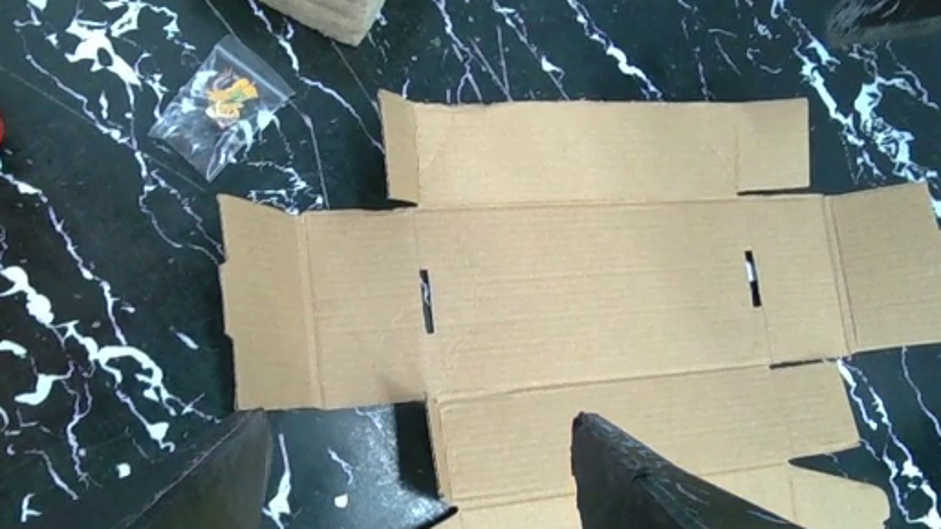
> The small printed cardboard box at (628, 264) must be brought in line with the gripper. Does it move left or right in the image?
left
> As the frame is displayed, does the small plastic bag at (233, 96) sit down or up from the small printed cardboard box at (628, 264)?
up
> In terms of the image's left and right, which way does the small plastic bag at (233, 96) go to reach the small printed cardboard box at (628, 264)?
right
